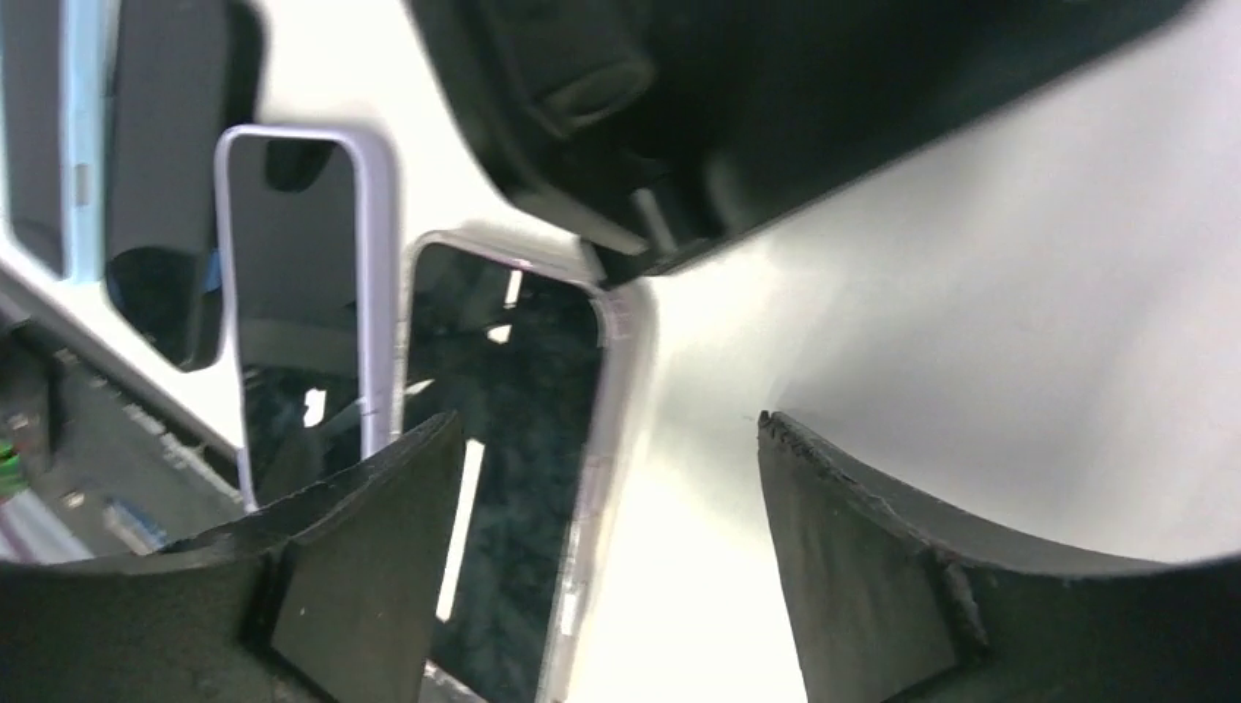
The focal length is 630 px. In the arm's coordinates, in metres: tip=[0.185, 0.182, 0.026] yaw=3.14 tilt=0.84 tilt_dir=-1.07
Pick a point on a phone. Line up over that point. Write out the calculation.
Phone: pixel (303, 176)
Spot straight below the gripper: (646, 405)
Error right in the image ≈ -0.120 m
Error up in the image ≈ 0.064 m
Image right, in the arm's axes = (cos(yaw), sin(yaw)) = (cos(3.14), sin(3.14)) = (-1.000, 0.002)
Image up, in the arm's axes = (-sin(yaw), cos(yaw)) = (-0.002, -1.000)
Move = error right · image right + error up · image up = -0.120 · (-1.000, 0.002) + 0.064 · (-0.002, -1.000) = (0.120, -0.064) m
Goal = tip + move = (0.185, 0.182) + (0.120, -0.064) = (0.305, 0.118) m
Length of the move = √(0.120² + (-0.064)²) = 0.136 m
Already lined up (within 0.02 m)? 0.136 ≥ 0.02, so no
